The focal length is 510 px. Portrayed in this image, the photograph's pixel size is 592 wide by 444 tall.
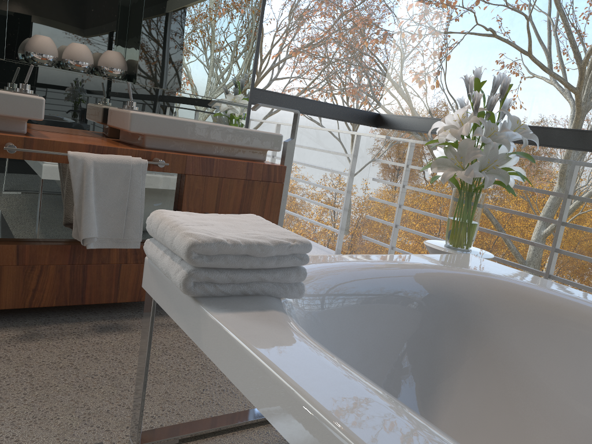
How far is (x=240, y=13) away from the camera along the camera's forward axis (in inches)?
105

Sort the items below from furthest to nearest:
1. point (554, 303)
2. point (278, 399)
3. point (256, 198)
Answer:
point (256, 198) → point (554, 303) → point (278, 399)

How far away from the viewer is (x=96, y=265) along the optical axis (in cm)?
208

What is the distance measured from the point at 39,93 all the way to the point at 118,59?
1.31 feet

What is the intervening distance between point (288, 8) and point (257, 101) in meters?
2.87

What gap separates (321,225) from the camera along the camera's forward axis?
333 inches

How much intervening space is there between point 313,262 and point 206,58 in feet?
5.03

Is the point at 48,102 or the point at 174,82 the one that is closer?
the point at 48,102

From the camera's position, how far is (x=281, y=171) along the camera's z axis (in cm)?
248

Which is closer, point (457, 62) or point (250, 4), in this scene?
point (250, 4)

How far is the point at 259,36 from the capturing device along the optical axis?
2.78 meters

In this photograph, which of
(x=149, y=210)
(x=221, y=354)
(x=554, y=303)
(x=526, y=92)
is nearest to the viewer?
(x=221, y=354)

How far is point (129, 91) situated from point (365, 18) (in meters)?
11.5

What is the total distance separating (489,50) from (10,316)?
14.9 ft

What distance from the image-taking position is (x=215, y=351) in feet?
3.16

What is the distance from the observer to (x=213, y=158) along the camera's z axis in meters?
2.27

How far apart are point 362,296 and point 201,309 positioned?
622mm

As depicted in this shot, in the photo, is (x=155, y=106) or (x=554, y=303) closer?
(x=554, y=303)

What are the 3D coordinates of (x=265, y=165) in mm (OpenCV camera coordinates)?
(-143, -242, 2420)

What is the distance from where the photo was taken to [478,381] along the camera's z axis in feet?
5.21

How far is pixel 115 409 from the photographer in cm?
150

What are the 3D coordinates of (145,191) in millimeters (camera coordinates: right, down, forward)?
(-639, -110, 2176)

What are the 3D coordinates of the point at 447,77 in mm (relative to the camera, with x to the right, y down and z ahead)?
(1564, -1445, 5303)
